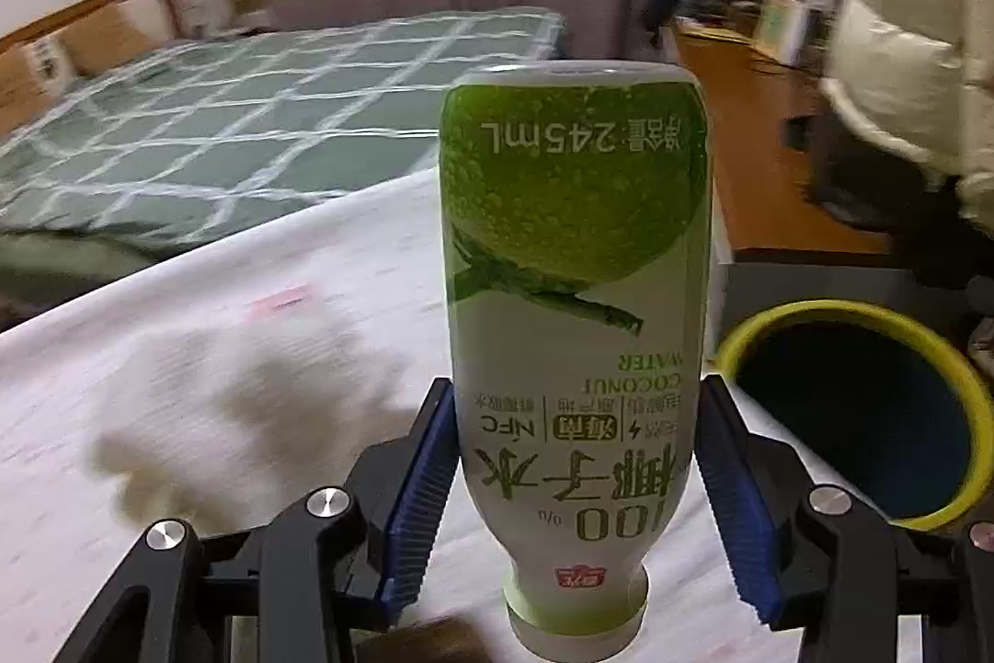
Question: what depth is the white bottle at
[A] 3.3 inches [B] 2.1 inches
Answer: [A] 3.3 inches

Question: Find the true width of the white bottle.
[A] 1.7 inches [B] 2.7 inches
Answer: [A] 1.7 inches

